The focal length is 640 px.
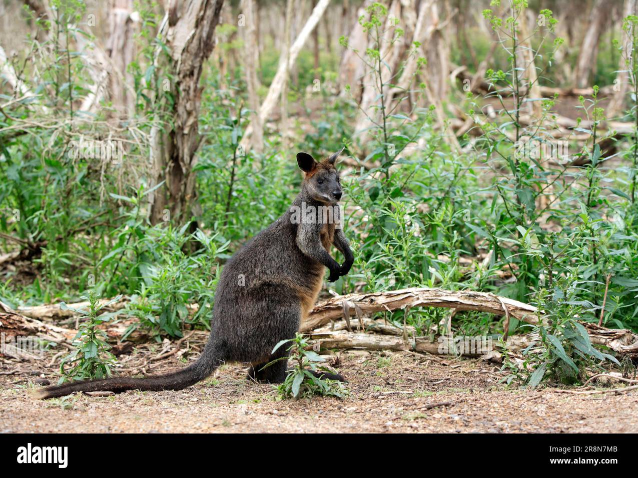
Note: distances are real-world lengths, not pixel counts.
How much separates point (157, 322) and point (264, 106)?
555 cm

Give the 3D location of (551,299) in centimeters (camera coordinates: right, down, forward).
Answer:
(165, 43, 452)

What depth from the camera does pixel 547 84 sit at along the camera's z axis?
71.9ft

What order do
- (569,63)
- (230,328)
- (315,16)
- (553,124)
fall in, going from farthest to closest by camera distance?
(569,63)
(315,16)
(553,124)
(230,328)

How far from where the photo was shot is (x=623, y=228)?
561 centimetres

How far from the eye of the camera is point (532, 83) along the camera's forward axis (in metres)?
5.15

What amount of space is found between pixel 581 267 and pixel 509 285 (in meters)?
0.74

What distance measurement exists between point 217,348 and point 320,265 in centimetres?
111

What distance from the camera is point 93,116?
7.23 m

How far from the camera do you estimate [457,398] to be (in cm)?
428

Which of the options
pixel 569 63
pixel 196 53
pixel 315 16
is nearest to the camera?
pixel 196 53

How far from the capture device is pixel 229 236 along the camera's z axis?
7.41 m

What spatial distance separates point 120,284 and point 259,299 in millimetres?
2394

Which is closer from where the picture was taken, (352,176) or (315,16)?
(352,176)

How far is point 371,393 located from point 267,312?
98 centimetres

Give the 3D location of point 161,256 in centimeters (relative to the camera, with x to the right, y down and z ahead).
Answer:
(-158, 18, 640)

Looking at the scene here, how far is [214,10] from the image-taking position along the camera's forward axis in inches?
271

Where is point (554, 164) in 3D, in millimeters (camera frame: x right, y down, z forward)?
(4819, -1529, 13029)

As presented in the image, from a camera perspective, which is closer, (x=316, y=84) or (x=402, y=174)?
(x=402, y=174)

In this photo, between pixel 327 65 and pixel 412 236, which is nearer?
pixel 412 236

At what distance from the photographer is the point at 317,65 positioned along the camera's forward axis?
2561cm

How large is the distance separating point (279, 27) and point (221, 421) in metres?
37.1

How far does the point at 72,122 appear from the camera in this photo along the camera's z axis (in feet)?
22.6
